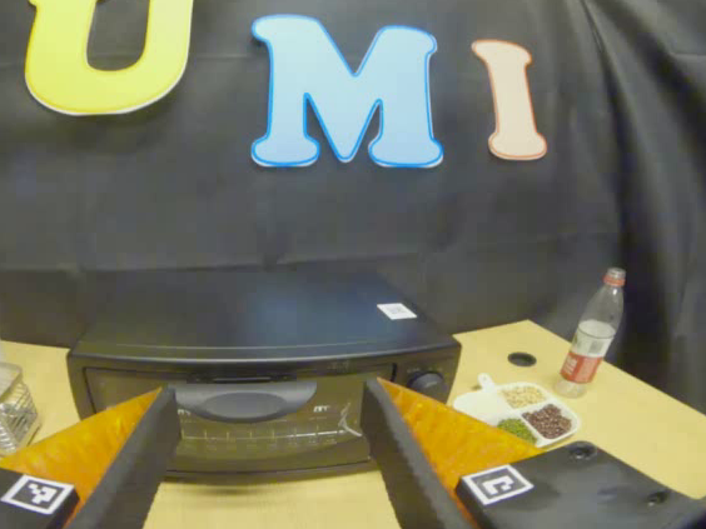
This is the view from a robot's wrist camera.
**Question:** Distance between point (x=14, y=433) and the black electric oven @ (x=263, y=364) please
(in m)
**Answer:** roughly 0.338 meters

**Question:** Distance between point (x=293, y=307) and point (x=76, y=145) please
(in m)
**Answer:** roughly 0.455 meters

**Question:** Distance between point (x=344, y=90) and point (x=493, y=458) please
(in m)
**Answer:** roughly 0.689 meters

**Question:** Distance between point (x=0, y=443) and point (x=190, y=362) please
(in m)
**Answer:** roughly 0.302 meters

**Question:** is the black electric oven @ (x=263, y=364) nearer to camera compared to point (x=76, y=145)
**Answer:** yes

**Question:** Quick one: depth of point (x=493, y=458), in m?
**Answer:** roughly 0.097 meters

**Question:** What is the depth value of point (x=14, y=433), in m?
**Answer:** roughly 0.306 meters

